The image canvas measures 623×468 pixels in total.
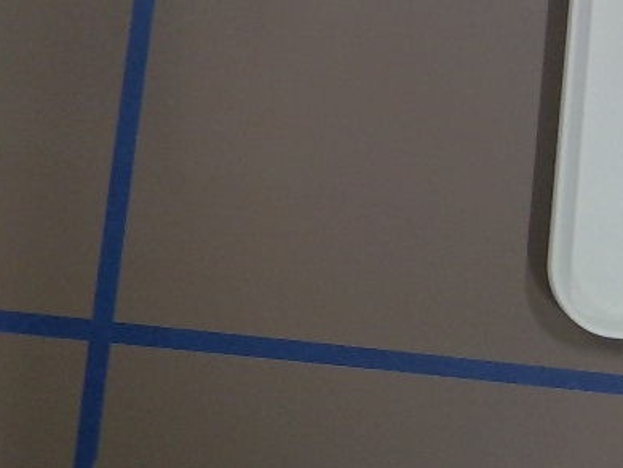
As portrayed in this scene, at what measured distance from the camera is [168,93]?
1.211ft

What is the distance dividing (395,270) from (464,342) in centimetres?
5.0

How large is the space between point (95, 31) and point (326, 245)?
0.154 m

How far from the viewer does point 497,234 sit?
373 mm

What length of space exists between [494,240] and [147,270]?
0.564 feet

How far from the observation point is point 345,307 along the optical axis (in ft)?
1.205

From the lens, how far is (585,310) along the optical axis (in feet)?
1.209

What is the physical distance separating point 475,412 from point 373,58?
0.609 feet

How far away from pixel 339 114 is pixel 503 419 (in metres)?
0.174

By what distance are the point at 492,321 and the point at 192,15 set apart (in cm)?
21.4

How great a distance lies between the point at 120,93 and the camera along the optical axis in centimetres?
36.8

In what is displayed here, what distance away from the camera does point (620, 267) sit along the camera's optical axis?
0.372m

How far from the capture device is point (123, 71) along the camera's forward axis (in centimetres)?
36.9

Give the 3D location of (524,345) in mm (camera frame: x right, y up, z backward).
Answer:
(108, -57, -370)

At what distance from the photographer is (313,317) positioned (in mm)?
366

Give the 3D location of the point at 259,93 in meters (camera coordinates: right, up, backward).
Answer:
(-0.026, 0.070, -0.371)

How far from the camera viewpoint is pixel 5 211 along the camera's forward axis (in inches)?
14.26

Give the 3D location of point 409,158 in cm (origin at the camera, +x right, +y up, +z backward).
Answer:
(5.0, 3.8, -37.3)
